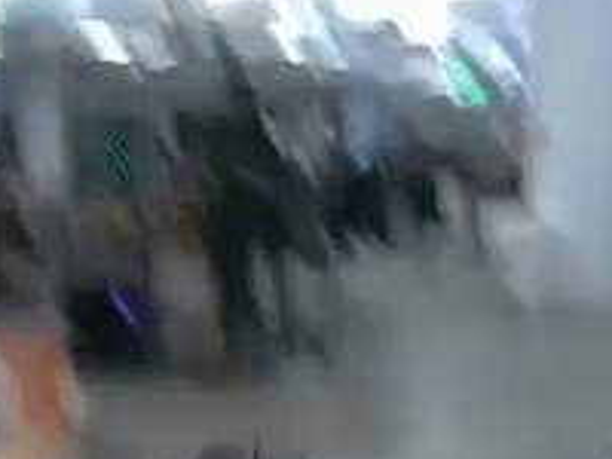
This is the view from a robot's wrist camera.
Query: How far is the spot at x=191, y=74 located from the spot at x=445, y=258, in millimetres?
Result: The distance separating the spot at x=191, y=74 and the spot at x=445, y=258 is roughly 1396 millimetres.
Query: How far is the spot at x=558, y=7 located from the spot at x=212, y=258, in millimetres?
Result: The distance separating the spot at x=558, y=7 and the spot at x=212, y=258 is roughly 1769 millimetres.
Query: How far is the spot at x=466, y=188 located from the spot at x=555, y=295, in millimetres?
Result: The distance separating the spot at x=466, y=188 and the spot at x=555, y=295 is roughly 603 millimetres.
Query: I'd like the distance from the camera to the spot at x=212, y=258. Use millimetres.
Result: The z-distance from the camera to the spot at x=212, y=258 is 4225 millimetres.
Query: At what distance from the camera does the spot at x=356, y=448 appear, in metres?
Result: From where the picture was taken, the spot at x=356, y=448 is about 3.37 metres away.
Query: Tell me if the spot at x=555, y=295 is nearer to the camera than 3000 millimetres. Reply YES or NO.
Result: NO
